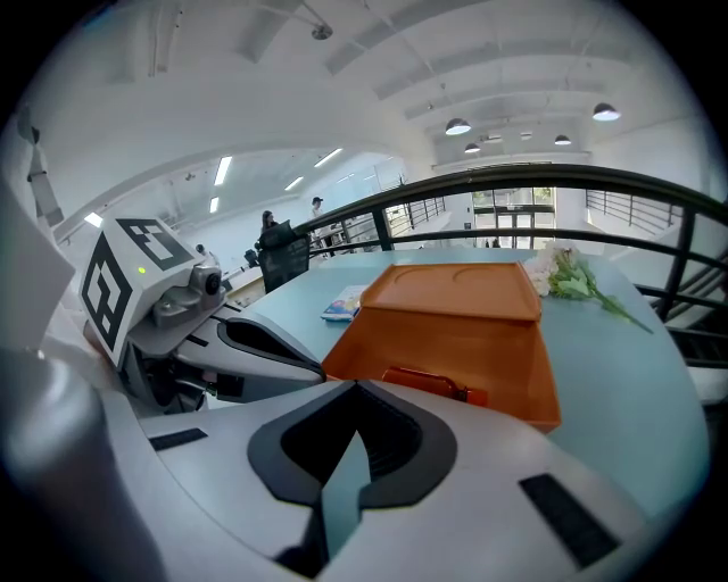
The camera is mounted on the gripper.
Find the depth of the spot at pixel 428,152. Report lengths in metres.
3.876 meters
Find the depth of the spot at pixel 261,169. Report lengths in metres.
3.219 meters
Find the depth of the spot at pixel 348,188. Report lengths in metres.
4.355 meters
